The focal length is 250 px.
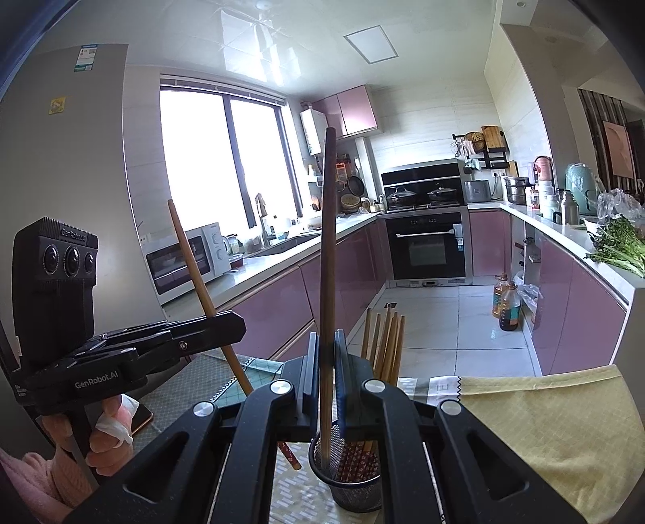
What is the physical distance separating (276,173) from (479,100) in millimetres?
2408

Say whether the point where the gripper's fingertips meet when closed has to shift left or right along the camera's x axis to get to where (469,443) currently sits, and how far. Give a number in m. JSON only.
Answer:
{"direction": "right", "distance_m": 0.041}

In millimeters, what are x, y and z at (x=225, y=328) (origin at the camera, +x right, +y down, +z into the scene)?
(-56, 28, 131)

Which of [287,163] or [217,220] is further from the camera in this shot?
[287,163]

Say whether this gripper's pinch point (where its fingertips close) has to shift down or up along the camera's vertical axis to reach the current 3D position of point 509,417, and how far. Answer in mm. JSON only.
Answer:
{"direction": "down", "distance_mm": 152}

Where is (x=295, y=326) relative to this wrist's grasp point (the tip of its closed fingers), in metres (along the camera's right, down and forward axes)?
(-0.144, 0.201, 1.085)

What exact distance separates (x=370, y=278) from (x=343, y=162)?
1.472m

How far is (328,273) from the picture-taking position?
9.7 centimetres

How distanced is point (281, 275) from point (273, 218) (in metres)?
0.830

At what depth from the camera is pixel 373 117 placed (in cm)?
221.1

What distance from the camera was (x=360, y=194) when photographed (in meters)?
2.809

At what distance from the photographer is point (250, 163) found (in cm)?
189.4

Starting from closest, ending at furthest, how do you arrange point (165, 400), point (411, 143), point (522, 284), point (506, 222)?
point (165, 400) → point (522, 284) → point (506, 222) → point (411, 143)

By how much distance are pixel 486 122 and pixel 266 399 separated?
10.100 feet

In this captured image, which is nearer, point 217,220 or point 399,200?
point 217,220

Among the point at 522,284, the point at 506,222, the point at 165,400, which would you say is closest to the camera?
the point at 165,400

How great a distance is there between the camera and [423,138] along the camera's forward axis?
2.288 meters

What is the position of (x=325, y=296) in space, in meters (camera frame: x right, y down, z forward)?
(0.001, 0.007, 0.101)

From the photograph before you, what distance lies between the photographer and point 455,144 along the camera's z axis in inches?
83.82

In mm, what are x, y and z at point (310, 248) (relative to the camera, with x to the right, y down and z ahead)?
(-74, -171, 1359)

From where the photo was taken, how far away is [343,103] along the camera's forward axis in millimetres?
2275

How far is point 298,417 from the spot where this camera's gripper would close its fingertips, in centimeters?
6.2

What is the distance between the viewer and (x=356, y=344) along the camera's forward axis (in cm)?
175.9

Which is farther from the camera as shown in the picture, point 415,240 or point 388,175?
point 388,175

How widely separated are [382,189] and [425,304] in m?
1.447

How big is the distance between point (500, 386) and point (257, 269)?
39.63 inches

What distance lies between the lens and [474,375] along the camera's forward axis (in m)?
1.143
